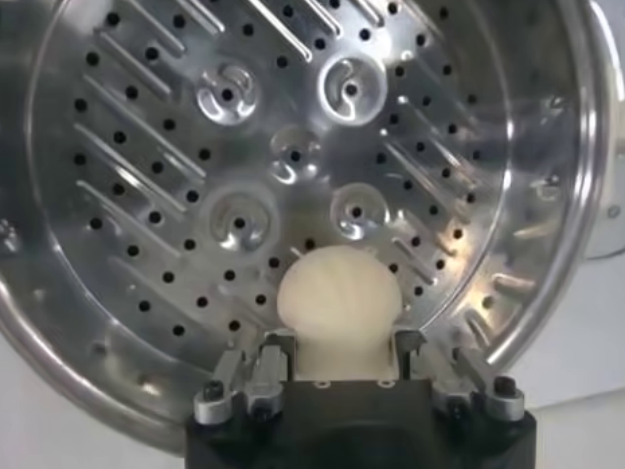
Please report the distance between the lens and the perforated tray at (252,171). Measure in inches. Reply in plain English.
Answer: The range from the camera to the perforated tray at (252,171) is 10.3 in.
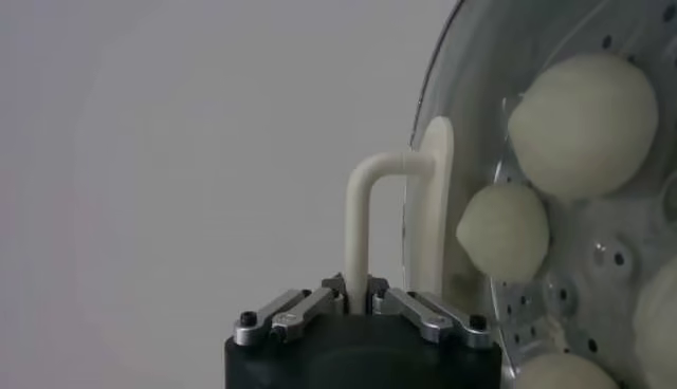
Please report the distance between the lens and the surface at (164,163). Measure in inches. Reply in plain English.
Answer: The range from the camera to the surface at (164,163) is 19.2 in.
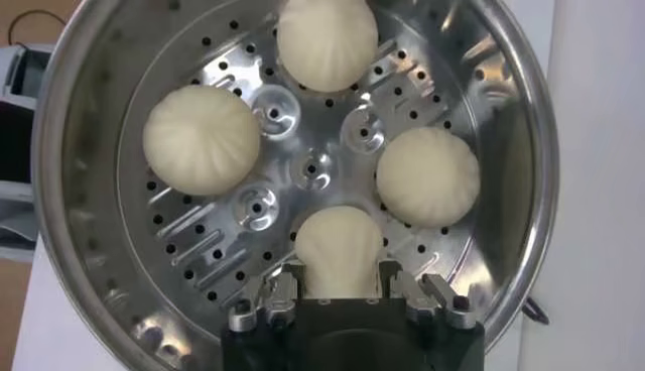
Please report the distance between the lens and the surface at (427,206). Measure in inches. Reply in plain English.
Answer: The range from the camera to the surface at (427,206) is 8.9 in.
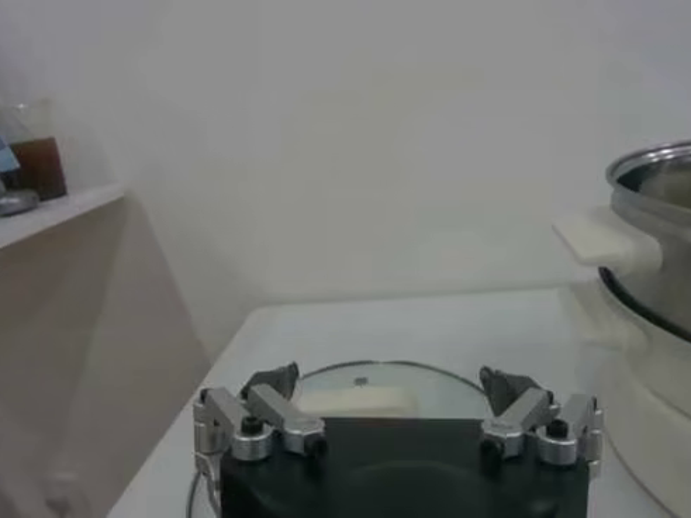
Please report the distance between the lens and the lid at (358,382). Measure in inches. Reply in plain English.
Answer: The range from the camera to the lid at (358,382) is 19.3 in.
